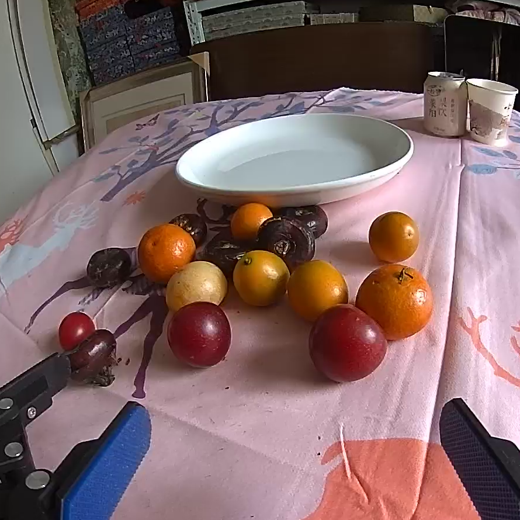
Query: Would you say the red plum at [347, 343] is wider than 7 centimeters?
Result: no
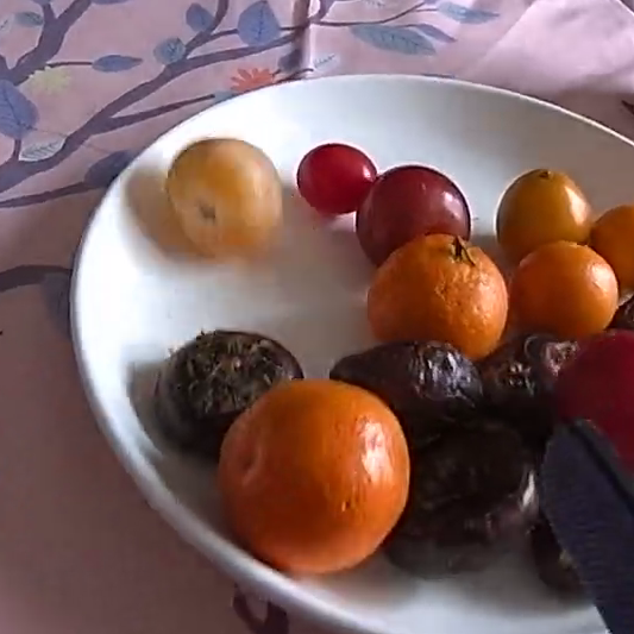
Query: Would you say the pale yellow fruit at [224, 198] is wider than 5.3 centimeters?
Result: no
